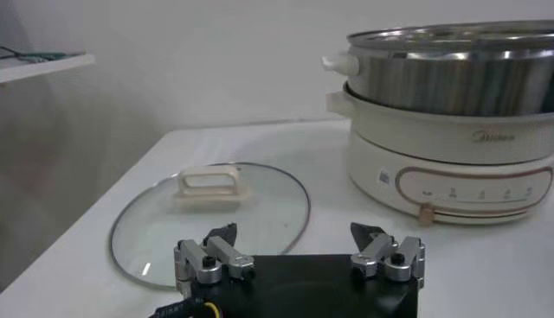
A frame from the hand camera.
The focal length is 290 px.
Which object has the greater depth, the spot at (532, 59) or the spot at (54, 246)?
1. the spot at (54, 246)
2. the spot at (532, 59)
1.

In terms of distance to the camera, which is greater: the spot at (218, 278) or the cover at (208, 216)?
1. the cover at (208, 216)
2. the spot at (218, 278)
1.

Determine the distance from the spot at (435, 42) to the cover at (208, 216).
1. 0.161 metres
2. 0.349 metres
2.

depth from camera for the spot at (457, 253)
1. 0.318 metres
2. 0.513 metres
1.

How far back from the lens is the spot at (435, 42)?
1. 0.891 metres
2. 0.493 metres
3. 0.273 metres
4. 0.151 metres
3.

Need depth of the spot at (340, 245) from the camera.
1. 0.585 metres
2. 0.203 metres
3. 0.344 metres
3.

